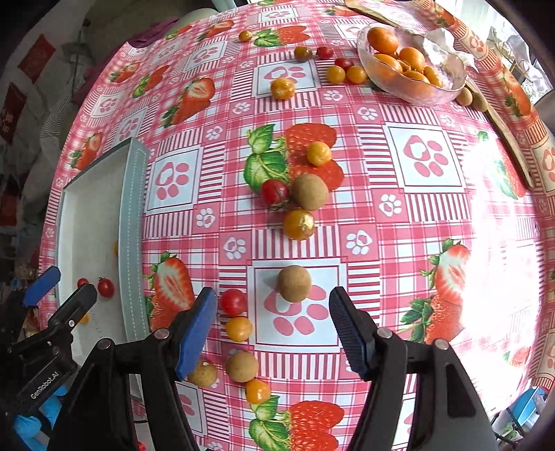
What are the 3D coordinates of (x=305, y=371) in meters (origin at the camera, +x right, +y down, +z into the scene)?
(0.026, 0.104, 0.141)

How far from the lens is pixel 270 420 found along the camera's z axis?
138 millimetres

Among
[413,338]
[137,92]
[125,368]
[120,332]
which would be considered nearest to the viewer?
[125,368]

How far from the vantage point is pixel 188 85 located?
23.1cm

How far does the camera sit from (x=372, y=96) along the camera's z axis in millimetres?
165

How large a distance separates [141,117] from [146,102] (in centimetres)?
3.5

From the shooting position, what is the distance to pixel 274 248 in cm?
16.4

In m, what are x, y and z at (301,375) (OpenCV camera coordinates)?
(0.023, 0.109, 0.141)

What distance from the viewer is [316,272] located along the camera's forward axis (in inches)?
6.05

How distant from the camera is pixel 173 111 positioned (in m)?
0.226

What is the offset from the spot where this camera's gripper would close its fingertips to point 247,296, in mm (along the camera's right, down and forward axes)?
(-21, 11, 33)

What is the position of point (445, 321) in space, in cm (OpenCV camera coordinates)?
(13.9, 6.7, 11.9)

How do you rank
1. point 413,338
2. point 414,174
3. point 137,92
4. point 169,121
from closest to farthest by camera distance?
point 413,338 → point 414,174 → point 169,121 → point 137,92

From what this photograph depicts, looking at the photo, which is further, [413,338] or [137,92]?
[137,92]

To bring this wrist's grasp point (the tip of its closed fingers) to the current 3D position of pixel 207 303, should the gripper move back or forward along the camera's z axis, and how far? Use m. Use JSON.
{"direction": "back", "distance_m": 0.029}

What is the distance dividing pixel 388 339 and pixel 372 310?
0.254 ft

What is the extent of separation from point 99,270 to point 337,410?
0.304m

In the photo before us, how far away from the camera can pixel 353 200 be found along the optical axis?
155 mm

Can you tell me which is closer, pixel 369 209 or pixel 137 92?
pixel 369 209

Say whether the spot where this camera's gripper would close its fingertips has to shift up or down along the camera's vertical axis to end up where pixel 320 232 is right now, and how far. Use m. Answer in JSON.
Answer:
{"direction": "up", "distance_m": 0.040}

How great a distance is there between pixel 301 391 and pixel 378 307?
0.091m

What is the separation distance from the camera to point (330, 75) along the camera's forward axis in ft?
0.553

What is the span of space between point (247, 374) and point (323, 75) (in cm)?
29.5

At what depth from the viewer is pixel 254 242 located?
168 mm

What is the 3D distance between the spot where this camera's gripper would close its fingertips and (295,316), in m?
0.036

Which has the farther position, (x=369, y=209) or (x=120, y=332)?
(x=120, y=332)

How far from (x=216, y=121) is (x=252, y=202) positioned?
0.109 meters
